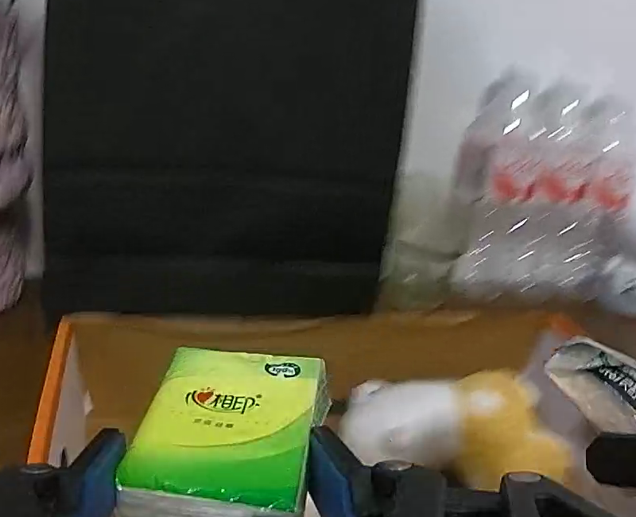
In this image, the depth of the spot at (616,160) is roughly 55.5 cm.
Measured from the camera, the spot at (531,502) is 8.7 cm away.
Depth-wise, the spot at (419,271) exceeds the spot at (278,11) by 16.6 cm.
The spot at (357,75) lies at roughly 39.9 cm from the camera.
